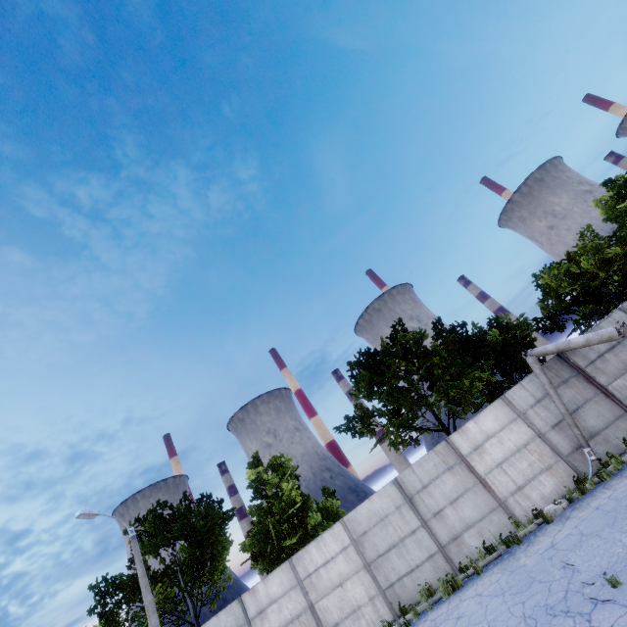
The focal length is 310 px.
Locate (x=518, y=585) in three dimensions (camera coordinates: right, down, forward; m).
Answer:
(5.59, 7.40, 8.53)

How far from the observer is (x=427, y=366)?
16.2 meters

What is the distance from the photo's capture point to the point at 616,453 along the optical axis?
11.4 metres

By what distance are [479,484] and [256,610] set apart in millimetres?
10983

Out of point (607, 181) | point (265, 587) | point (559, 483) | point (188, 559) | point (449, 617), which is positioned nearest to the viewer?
point (449, 617)

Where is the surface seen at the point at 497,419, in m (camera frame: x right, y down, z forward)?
(7.64, 4.42, 13.04)

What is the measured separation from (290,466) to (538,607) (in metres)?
12.4

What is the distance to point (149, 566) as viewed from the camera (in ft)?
66.4

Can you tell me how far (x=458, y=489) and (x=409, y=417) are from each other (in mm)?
6303

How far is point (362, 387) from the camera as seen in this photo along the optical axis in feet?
61.6

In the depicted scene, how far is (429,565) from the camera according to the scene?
12.1 metres

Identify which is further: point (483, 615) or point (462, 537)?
point (462, 537)

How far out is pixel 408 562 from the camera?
12.3 m

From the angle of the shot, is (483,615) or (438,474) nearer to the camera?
(483,615)

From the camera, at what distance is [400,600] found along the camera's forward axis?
12.0 metres

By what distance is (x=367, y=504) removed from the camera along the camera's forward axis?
1351 centimetres

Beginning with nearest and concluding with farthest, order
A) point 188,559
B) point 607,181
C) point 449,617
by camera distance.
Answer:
point 449,617 < point 188,559 < point 607,181

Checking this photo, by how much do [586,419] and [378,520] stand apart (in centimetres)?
905

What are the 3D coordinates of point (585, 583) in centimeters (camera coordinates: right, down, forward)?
(595, 591, 686)

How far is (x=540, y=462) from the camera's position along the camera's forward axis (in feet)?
39.4

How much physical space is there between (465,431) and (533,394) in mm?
3091

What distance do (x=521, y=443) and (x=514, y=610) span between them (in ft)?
20.3

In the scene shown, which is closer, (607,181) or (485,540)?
(485,540)
